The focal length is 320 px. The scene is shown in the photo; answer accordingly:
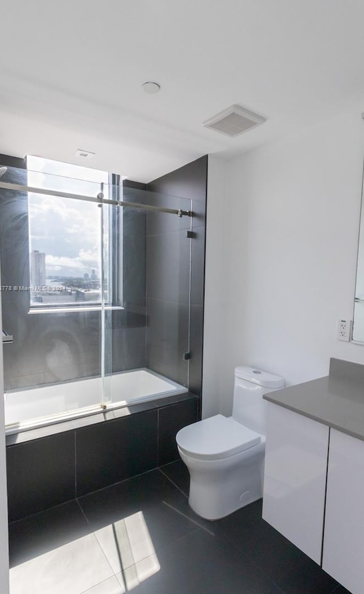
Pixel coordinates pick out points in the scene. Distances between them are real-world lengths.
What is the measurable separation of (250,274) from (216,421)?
1092 millimetres

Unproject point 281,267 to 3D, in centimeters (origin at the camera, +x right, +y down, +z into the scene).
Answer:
(69, -20, 216)

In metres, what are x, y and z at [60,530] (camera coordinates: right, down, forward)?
(-0.67, 1.29, 1.80)

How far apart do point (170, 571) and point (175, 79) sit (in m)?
2.39

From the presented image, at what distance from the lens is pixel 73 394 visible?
7.77 feet

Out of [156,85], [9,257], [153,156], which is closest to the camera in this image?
[156,85]

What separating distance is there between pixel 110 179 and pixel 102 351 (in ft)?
5.62

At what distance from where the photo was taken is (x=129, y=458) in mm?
2249

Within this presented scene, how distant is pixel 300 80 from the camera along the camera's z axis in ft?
4.91

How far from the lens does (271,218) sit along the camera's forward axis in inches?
87.8

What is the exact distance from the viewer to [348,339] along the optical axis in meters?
1.77

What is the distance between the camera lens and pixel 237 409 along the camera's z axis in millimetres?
2274

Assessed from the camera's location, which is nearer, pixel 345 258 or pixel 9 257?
pixel 345 258

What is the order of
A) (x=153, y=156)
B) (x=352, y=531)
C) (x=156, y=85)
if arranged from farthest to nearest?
(x=153, y=156) → (x=156, y=85) → (x=352, y=531)

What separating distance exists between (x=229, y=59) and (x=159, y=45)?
315 millimetres

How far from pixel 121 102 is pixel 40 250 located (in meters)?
1.11

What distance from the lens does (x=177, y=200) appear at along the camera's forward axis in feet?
8.86

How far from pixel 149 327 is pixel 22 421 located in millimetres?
1232

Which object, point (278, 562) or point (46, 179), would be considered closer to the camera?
point (278, 562)

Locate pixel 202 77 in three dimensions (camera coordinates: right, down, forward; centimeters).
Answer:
(10, -106, 150)

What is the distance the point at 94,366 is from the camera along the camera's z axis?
2.48m

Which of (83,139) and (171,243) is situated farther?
(171,243)

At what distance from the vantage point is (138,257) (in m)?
2.74
